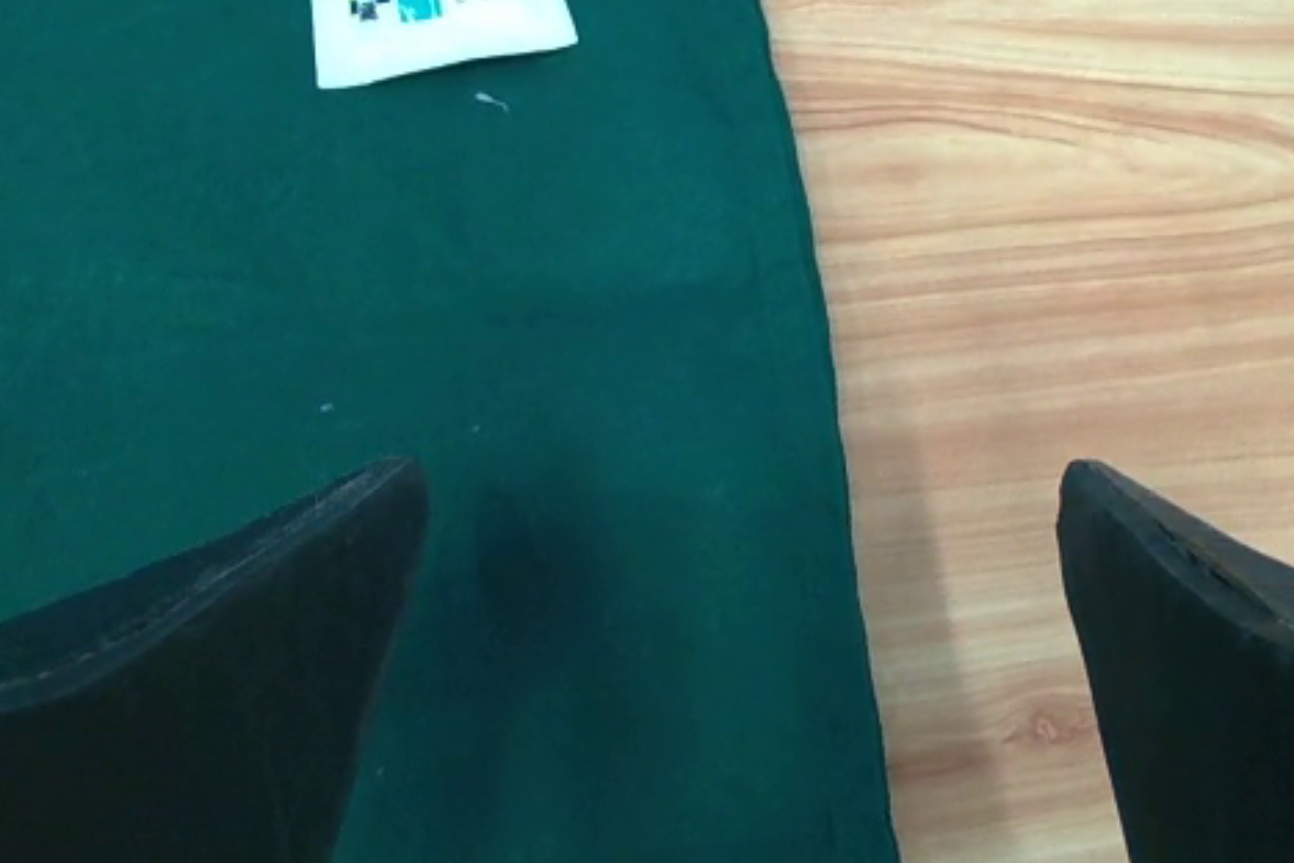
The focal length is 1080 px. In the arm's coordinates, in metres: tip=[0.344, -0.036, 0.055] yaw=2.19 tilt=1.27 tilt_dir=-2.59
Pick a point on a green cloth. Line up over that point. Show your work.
Green cloth: at (211, 286)
Spot straight below the gripper: (697, 549)
Gap right in the image ~ -0.086 m
Gap up in the image ~ 0.042 m
Image right, in the arm's axes = (cos(yaw), sin(yaw)) = (cos(2.19), sin(2.19)) = (-0.580, 0.814)
Image up, in the arm's axes = (-sin(yaw), cos(yaw)) = (-0.814, -0.580)
Move = gap right * image right + gap up * image up = -0.086 * (-0.580, 0.814) + 0.042 * (-0.814, -0.580) = (0.016, -0.094) m
New position = tip + move = (0.344, -0.036) + (0.016, -0.094) = (0.360, -0.130) m
Length of the move = sqrt(0.016**2 + (-0.094)**2) = 0.095 m
Lined up before moving (within 0.02 m)? 0.095 >= 0.02, so no
